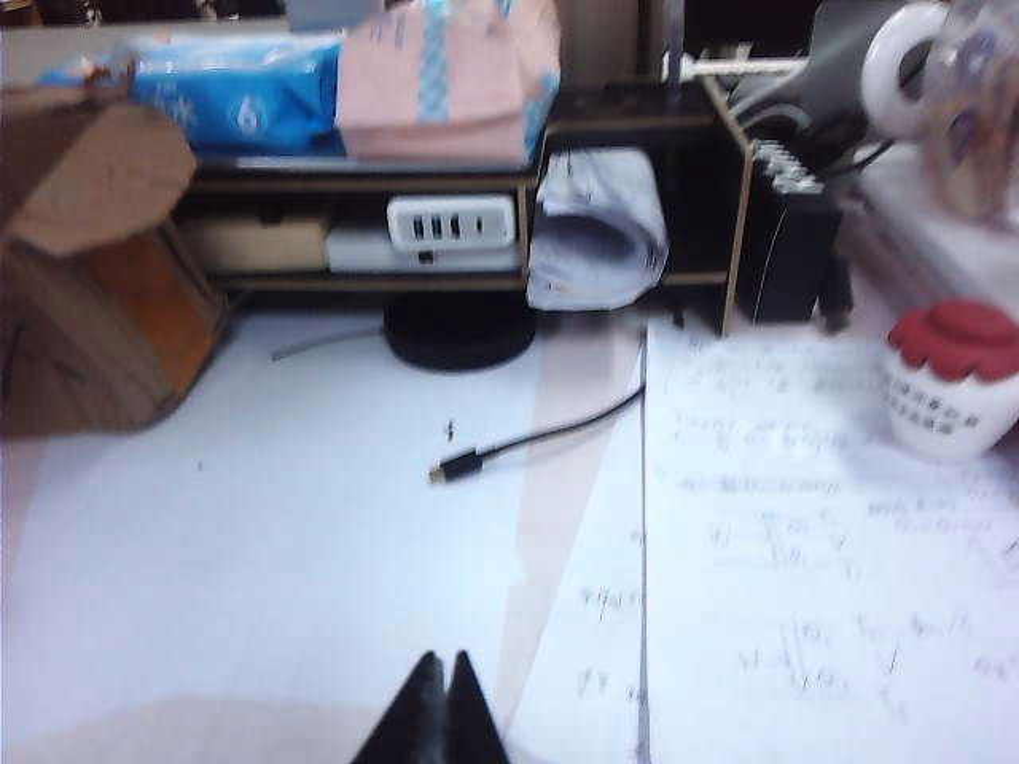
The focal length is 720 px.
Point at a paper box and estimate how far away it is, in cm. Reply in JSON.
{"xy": [112, 319], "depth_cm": 36.0}
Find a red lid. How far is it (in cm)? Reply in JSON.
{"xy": [964, 338], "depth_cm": 32.6}
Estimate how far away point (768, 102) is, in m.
0.626
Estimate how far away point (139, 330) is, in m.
0.379
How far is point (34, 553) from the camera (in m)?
0.332
